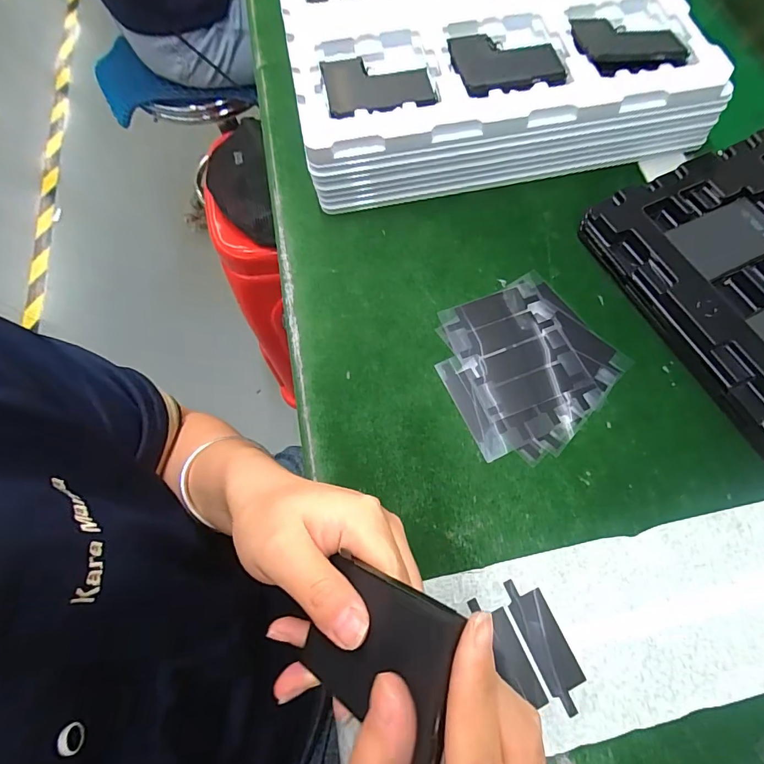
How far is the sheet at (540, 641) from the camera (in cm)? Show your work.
Edges: (510, 580), (577, 714)
Physical size ~ 8.1 cm
Size in the image = sqrt((577 - 510)**2 + (714 - 580)**2) = 150 px
Focal length ~ 430 px
Distance = focal length * physical size / size in the image = 430 * 8.1 / 150 = 23.2 cm
